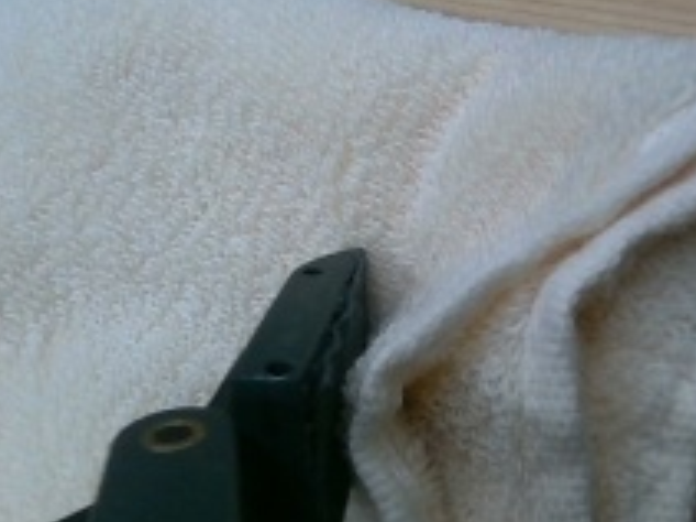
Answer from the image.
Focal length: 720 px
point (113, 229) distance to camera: 0.101 metres
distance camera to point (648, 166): 0.076 metres
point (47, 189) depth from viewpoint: 0.104 metres
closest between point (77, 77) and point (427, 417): point (427, 417)
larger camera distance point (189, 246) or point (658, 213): point (189, 246)
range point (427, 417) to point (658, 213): 0.034 metres
